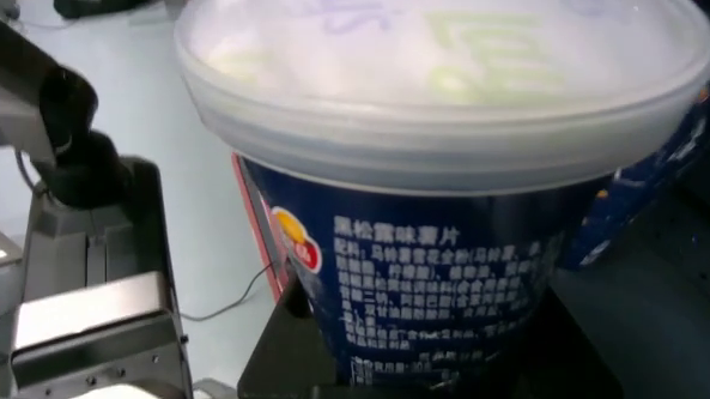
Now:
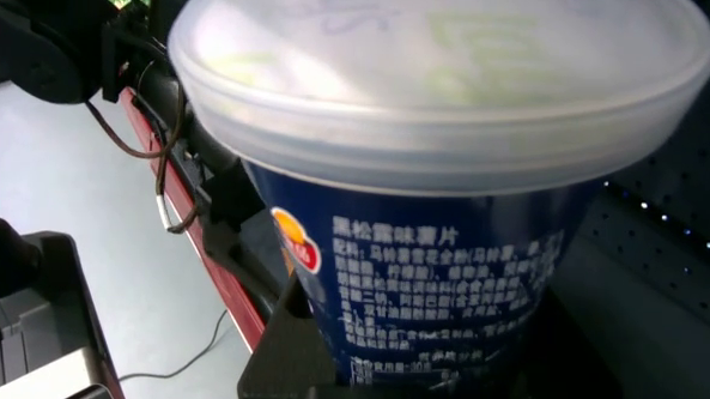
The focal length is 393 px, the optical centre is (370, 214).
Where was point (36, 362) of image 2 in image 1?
[114, 274]
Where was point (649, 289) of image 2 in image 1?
out of view
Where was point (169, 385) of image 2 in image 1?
[201, 328]
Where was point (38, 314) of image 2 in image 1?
[122, 232]
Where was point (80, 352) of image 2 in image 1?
[153, 275]
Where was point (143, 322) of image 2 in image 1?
[186, 264]
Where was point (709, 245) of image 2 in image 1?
out of view
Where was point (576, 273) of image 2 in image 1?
[665, 314]
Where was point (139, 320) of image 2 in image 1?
[183, 261]
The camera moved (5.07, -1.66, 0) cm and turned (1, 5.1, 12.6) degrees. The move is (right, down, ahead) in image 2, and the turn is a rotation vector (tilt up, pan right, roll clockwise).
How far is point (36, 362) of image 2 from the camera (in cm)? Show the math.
Match in image 1: (114, 274)
Lens distortion: small
With the camera's turn undone = (114, 274) rotated by (-1, -5.1, -12.6) degrees = (82, 347)
Disparity in x = 82 - 36 = 46 px
Pixels from centre = 82 - 370 = -288 px
Depth = (focal length * move right - pixels from centre * move ahead) / disparity = (393 * 5.07 - (-288) * 0) / 46 = (1992.51 - 0) / 46 = 1992.51 / 46 = 43.3 cm
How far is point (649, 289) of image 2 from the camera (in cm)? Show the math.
Match in image 1: out of view, so can't triangulate
Depth ~ 34.1 cm
